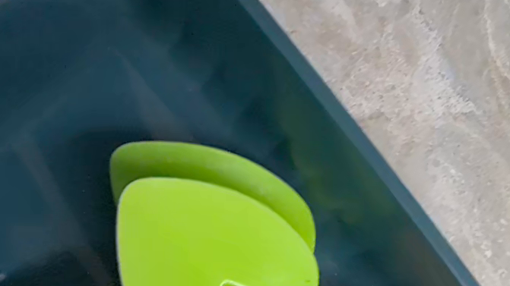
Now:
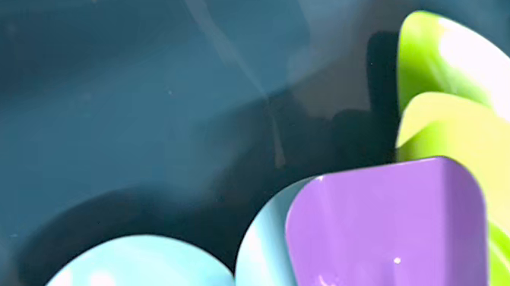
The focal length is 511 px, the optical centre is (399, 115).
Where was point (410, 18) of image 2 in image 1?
[118, 151]
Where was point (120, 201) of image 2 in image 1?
out of view
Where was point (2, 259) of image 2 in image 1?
out of view
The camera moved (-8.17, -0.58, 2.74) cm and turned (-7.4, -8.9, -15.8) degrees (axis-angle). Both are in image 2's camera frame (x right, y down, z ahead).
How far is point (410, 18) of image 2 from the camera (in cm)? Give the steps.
In image 1: (118, 151)
Lens distortion: small, but non-square pixels can throw off triangulation
Estimated depth ≈ 19.2 cm
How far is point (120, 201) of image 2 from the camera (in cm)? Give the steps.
In image 1: out of view, so can't triangulate
Estimated depth ≈ 17.7 cm
